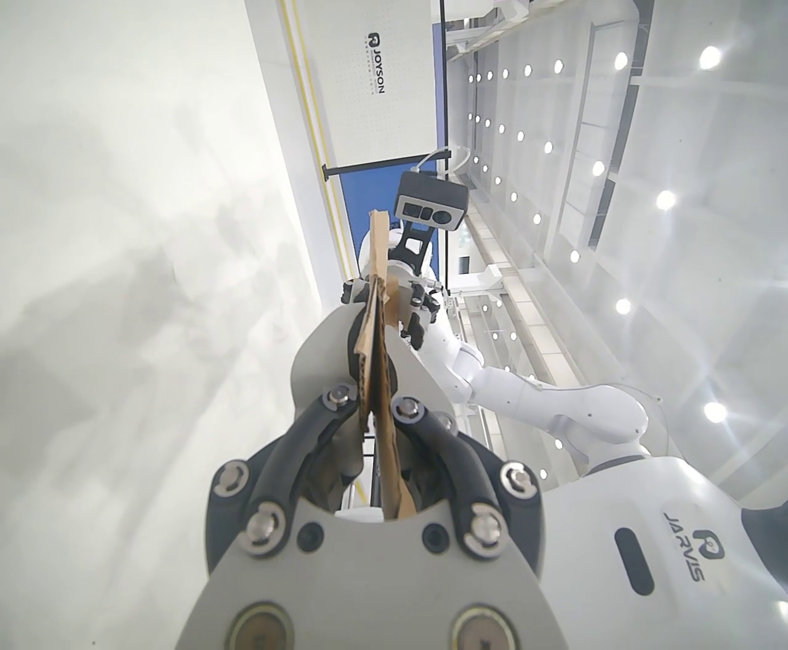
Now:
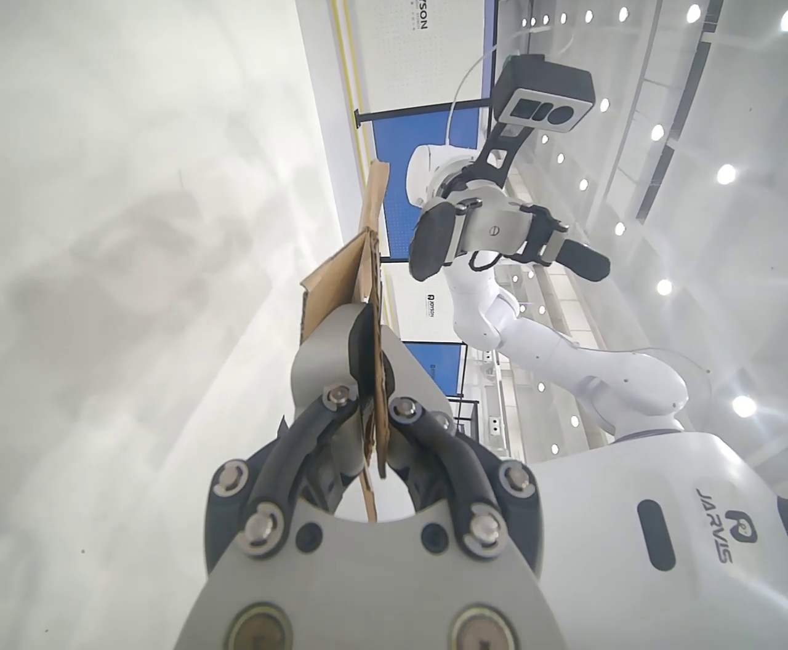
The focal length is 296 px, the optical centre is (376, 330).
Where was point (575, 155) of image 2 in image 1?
[526, 193]
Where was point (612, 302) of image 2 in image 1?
[577, 324]
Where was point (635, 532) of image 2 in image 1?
[614, 560]
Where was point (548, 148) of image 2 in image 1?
[501, 188]
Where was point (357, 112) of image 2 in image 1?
[324, 167]
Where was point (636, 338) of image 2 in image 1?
[604, 356]
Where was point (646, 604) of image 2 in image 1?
[632, 629]
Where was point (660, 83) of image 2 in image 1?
[597, 124]
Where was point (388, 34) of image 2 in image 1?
[349, 98]
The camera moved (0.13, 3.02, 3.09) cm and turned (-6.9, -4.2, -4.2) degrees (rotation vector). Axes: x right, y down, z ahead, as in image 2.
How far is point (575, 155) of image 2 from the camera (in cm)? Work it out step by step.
Same point in image 1: (526, 193)
Lens distortion: too large to triangulate
Estimated depth: about 537.6 cm
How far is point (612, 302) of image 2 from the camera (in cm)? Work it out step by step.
Same point in image 1: (577, 324)
Lens distortion: too large to triangulate
Estimated depth: about 473.4 cm
